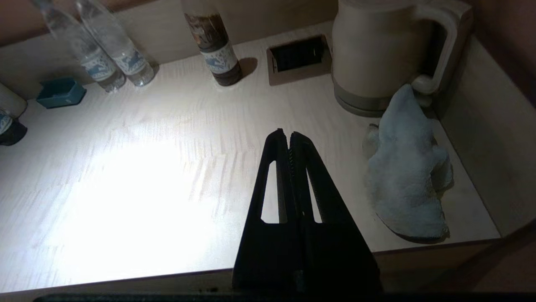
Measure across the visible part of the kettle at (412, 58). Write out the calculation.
Actual size ≈ 17.1 cm
Edge pixels: (332, 58), (459, 58)
Size in pixels = 459 - 332 = 127 px
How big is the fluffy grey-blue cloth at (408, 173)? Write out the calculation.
Actual size ≈ 20.9 cm
Edge pixels: (400, 89), (416, 240)
Size in pixels = √((416 - 400)² + (240 - 89)²) = 152 px
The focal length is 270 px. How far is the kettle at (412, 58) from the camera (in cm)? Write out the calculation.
Distance = focal length × actual size / size in pixels = 270 × 17.1 / 127 = 36.4 cm
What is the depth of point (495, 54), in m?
0.281
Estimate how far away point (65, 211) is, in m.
0.519
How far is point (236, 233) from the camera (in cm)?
41.3
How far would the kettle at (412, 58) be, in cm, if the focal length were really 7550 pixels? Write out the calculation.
Distance = focal length × actual size / size in pixels = 7550 × 17.1 / 127 = 1016.6 cm
